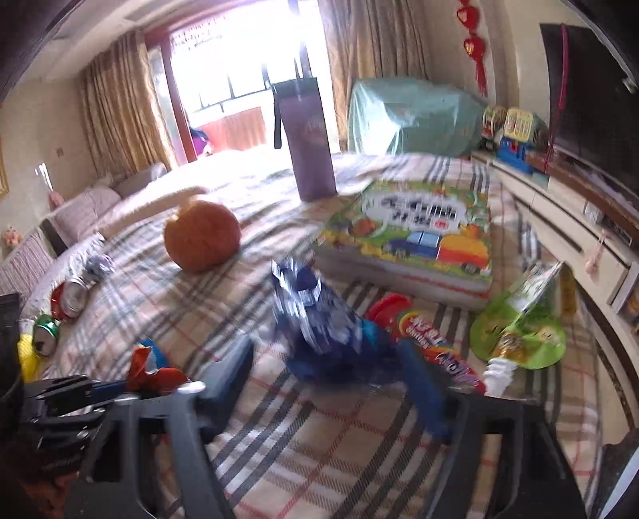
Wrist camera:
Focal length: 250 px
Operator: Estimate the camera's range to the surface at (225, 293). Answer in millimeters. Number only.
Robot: 225
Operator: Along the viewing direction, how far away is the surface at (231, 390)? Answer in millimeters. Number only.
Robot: 72
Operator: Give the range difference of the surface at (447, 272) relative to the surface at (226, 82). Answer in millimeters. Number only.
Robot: -2315
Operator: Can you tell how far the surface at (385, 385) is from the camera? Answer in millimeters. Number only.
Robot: 137
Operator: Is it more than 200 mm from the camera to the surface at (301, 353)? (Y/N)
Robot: N
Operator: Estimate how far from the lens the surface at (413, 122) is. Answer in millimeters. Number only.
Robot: 1204
